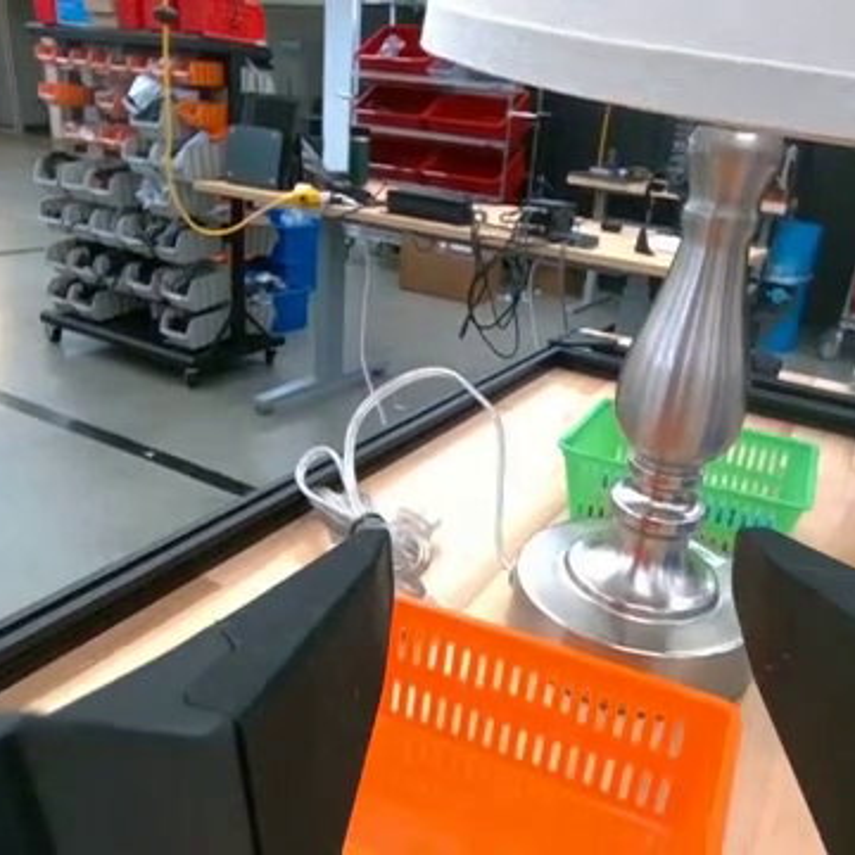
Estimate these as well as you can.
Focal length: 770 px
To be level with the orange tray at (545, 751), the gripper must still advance 14 cm.
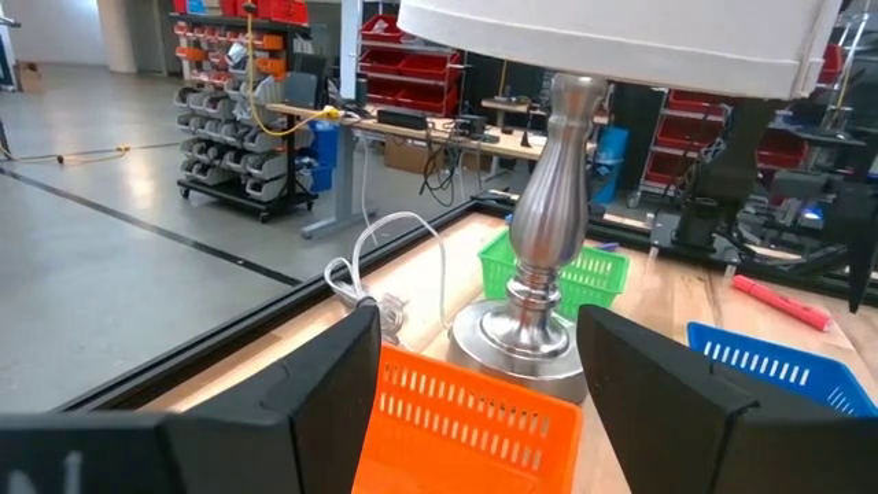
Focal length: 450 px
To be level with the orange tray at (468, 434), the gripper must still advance 14 cm.
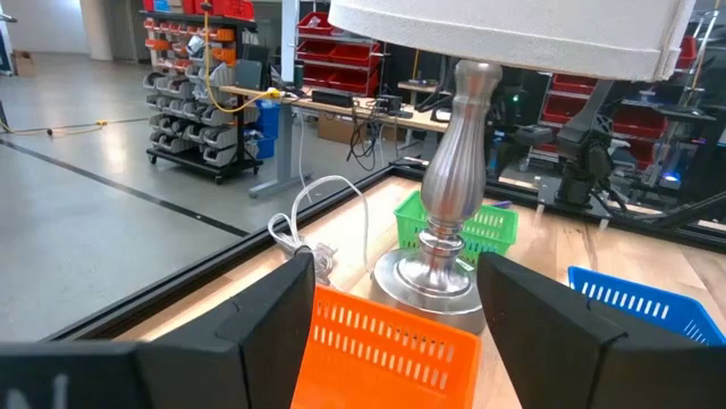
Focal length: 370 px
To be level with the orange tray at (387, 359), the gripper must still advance 14 cm.
